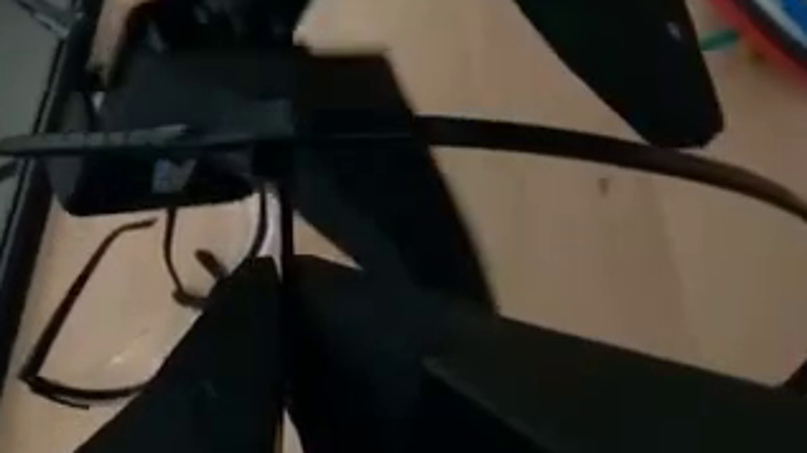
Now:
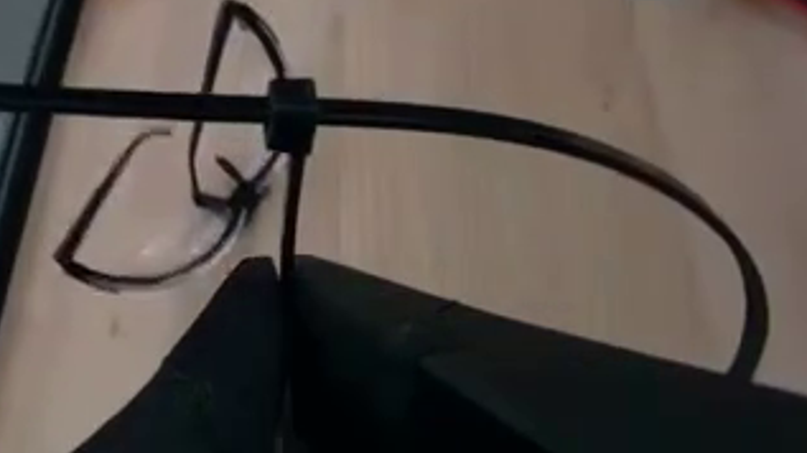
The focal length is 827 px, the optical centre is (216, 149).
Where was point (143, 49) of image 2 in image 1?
hidden
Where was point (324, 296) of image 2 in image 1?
on the gripper
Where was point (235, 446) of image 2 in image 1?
on the gripper
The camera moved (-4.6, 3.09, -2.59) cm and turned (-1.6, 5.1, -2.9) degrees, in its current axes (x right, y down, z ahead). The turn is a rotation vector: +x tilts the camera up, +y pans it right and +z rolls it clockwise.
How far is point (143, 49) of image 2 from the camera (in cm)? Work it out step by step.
Match in image 1: hidden, so can't triangulate
Depth by eye: about 51.8 cm
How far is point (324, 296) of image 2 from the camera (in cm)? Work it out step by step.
Match in image 1: it moves with the camera, so can't triangulate
Depth by eye: about 9.0 cm
